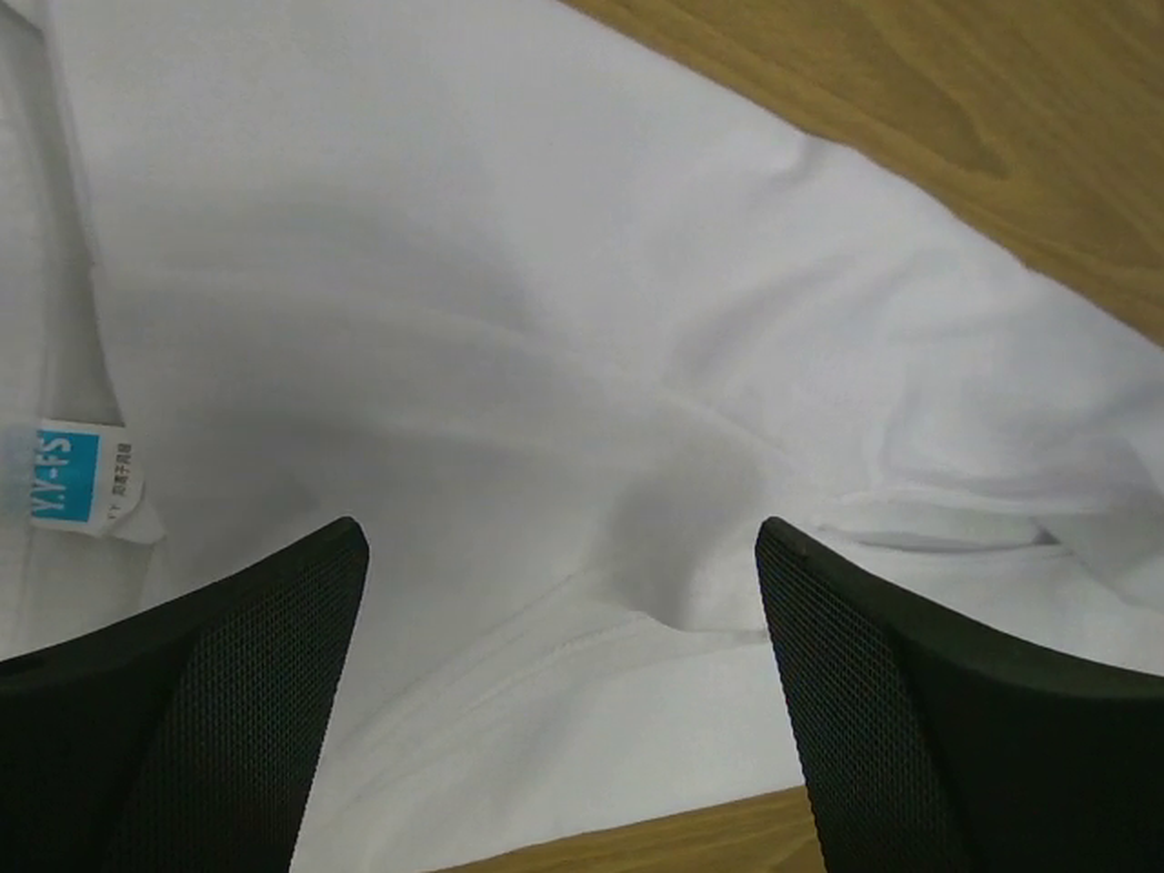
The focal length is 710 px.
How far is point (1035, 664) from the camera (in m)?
0.074
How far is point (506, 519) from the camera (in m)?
0.197
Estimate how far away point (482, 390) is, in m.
0.184
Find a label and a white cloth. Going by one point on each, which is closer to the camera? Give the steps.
Label: pixel (86, 471), depth ≈ 14.5 cm
White cloth: pixel (462, 277), depth ≈ 17.3 cm
Comparison: 14.5 < 17.3
Closer to the camera: label
